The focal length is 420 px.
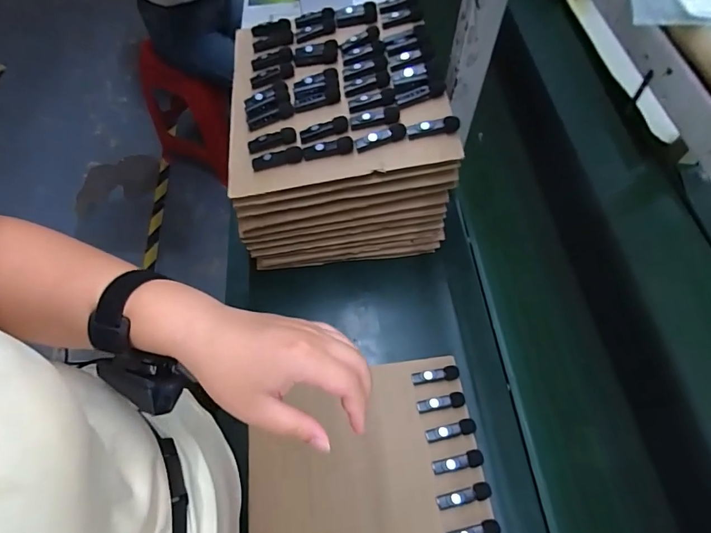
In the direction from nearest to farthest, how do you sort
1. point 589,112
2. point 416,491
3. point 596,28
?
1. point 416,491
2. point 596,28
3. point 589,112

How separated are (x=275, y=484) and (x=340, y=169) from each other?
15.88 inches

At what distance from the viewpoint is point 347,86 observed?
0.572 meters

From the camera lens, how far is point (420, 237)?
0.645 metres

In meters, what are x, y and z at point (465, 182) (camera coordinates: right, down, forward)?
(0.235, -0.180, 0.893)

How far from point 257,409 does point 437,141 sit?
384 mm

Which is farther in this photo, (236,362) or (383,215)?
(383,215)

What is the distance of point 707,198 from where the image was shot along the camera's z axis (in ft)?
2.437

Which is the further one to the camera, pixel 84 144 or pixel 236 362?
pixel 84 144

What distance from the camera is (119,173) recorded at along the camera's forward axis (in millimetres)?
1767

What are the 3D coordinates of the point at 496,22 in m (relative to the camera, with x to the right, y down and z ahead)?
(0.162, -0.282, 0.483)

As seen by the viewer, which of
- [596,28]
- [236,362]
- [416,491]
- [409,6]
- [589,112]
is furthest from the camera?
[589,112]

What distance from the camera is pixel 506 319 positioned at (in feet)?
3.006

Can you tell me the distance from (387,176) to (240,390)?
33.7 centimetres

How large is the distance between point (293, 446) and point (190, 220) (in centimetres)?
127.8

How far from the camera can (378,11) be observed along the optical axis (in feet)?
2.092

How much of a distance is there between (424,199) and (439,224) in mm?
71

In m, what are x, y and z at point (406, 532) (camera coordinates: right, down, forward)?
(0.061, 0.319, 0.501)

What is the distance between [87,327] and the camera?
301 mm

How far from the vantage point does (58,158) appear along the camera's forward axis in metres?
1.817

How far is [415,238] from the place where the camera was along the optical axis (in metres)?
0.648

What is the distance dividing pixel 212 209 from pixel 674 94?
5.007ft
